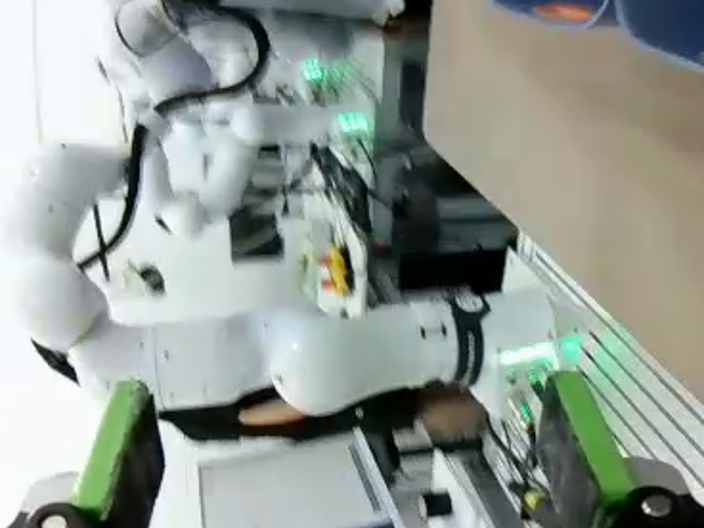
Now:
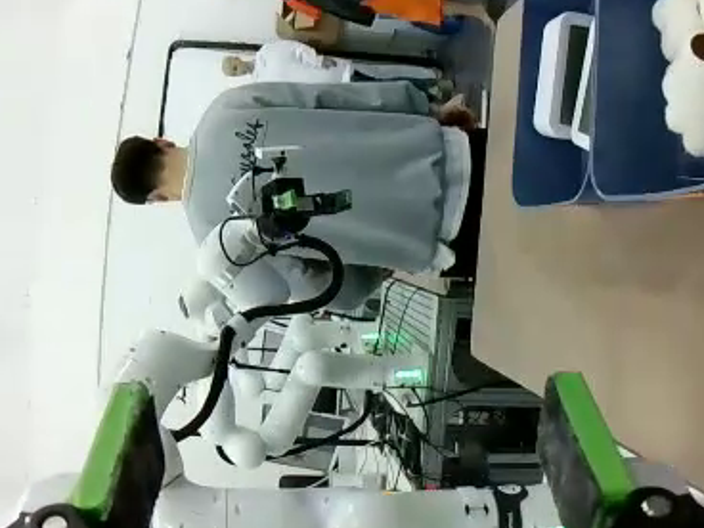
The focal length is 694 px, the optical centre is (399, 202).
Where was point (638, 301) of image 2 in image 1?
[652, 150]
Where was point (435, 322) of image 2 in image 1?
[381, 66]
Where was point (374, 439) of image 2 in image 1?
[320, 186]
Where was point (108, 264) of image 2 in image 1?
[36, 18]
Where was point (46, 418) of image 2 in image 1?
out of view
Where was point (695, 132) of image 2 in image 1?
out of view
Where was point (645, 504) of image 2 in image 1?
on the gripper
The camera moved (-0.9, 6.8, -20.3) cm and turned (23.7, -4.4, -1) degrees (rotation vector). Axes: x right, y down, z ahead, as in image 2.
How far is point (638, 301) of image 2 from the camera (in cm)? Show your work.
In image 1: (652, 150)
Lens distortion: too large to triangulate
Depth by eye ≈ 66.3 cm
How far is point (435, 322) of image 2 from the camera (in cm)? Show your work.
In image 1: (381, 66)
Lens distortion: small
Corrected for the turn = (381, 66) rotated by (-23.7, 4.4, 1) degrees = (435, 358)
Disparity in y = 358 - 322 = 36 px
Pixels from centre = 358 - 202 = 156 px
Depth = (focal length * move down - pixels from centre * move ahead) / disparity = (694 * 6.8 - 156 * (-20.3)) / 36 = (4719.2 - (-3166.8)) / 36 = 7886 / 36 = 219.1 cm
